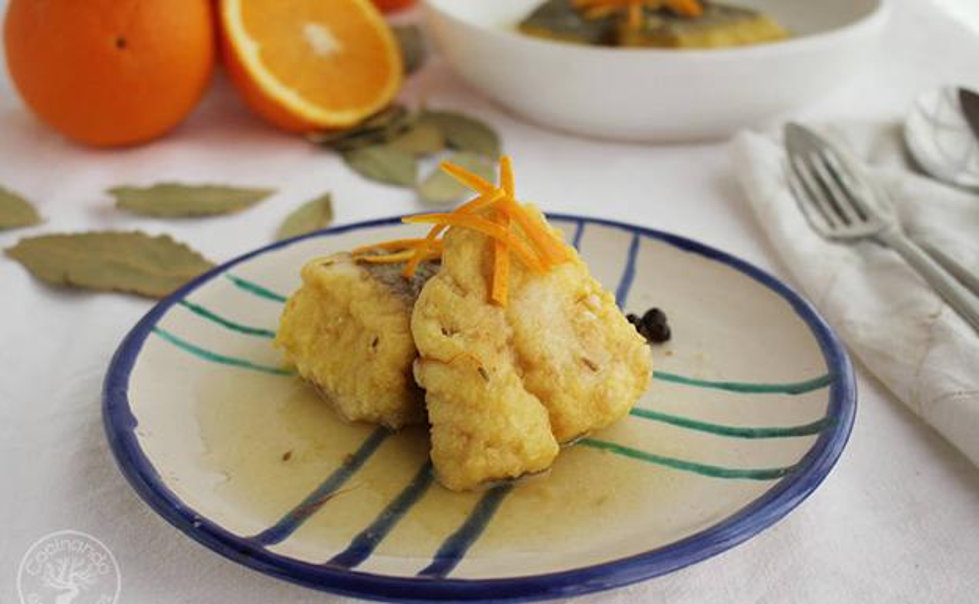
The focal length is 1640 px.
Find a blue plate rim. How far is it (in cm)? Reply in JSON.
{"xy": [485, 589], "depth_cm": 38.7}
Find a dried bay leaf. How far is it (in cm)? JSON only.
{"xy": [110, 261], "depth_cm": 58.7}
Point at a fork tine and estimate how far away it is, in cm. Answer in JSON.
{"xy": [833, 189], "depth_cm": 62.5}
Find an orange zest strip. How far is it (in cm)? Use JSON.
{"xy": [485, 231], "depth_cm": 44.6}
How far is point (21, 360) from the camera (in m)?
0.534
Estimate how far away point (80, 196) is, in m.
0.661
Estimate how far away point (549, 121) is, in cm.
71.7
